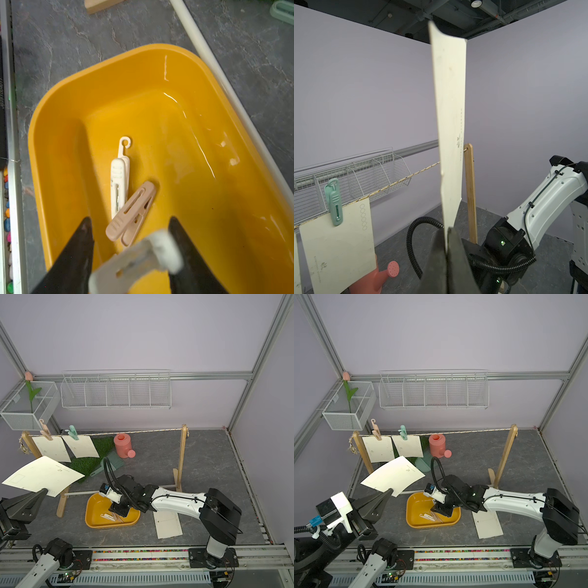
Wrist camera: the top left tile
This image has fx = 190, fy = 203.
How far is it, along the gripper's heading, from the fingertips to the yellow tray seen at (59, 118)?
A) 0.070 meters B) 0.171 meters C) 0.267 meters D) 0.110 meters
Answer: D)
how to center the jaws on the yellow tray seen at (59, 118)? left or right, up or down, how much
A) right by 0.069 meters, then up by 0.003 meters B) left by 0.069 meters, then up by 0.003 meters
Answer: B)
what in-plane offset gets the end effector aligned with the blurred pin seen at (137, 263) in the wrist cam view
Answer: right by 0.004 meters, then down by 0.005 meters
